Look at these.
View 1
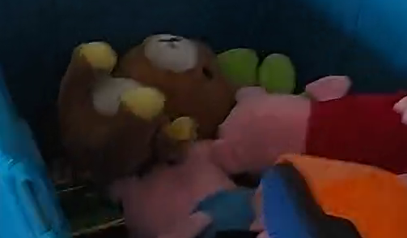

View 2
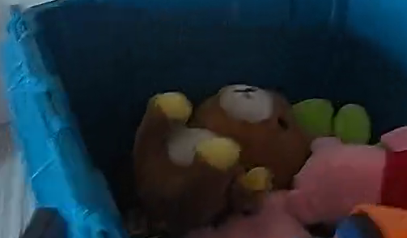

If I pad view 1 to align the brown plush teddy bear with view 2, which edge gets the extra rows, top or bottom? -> Top.
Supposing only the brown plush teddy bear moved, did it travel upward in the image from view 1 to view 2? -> No.
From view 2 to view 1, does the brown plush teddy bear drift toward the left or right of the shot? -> Left.
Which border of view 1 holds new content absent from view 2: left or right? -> Right.
